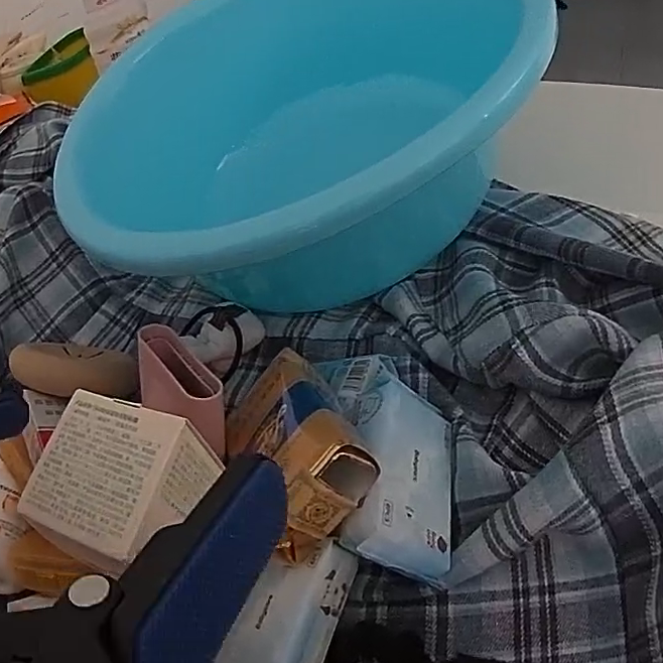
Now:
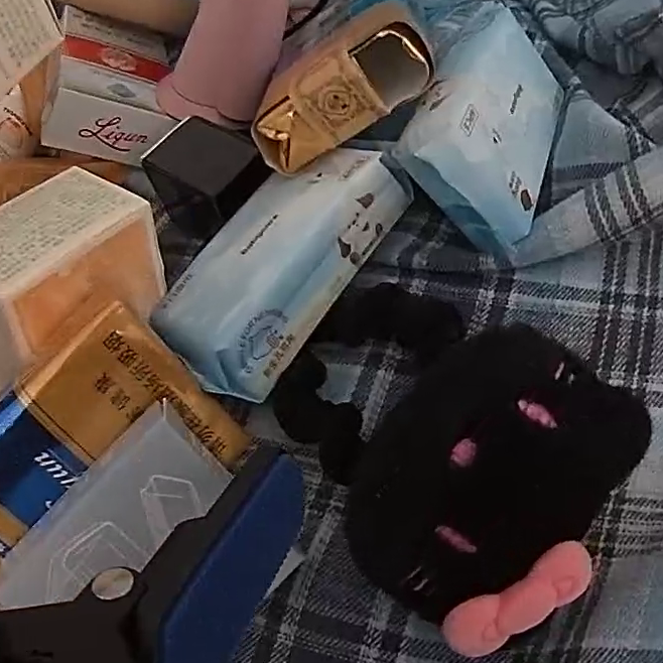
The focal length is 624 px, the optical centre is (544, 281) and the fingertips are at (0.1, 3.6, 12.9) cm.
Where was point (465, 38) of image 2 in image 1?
[364, 419]
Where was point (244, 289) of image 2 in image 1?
[271, 658]
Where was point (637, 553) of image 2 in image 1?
out of view
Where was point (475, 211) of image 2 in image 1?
[408, 571]
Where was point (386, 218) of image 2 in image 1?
[347, 578]
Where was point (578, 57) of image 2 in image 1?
[456, 380]
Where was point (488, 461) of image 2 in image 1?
out of view
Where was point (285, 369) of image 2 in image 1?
out of view
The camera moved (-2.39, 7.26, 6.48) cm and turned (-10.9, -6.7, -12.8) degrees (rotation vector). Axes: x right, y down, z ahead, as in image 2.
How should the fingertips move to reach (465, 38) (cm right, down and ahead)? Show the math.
Same point in image 1: (364, 419)
Lens distortion: too large to triangulate
Estimated depth ≈ 18.2 cm
Right of the camera ≈ -2.5 cm
Down from the camera ≈ -7.5 cm
Offset = (right, down, depth) - fingertips = (-2.5, -7.5, 18.2) - (0.1, 3.6, 12.9) = (-2.6, -11.1, 5.3) cm
Would closing now pinch that exact spot? no
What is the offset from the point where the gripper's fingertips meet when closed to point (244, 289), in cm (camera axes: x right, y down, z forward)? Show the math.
Same point in image 1: (271, 658)
Lens distortion: too large to triangulate
Estimated depth ≈ 14.1 cm
Right of the camera ≈ -7.4 cm
Down from the camera ≈ 0.2 cm
Offset = (right, down, depth) - fingertips = (-7.4, 0.2, 14.1) - (0.1, 3.6, 12.9) = (-7.5, -3.4, 1.2) cm
Would closing now pinch that exact spot? no
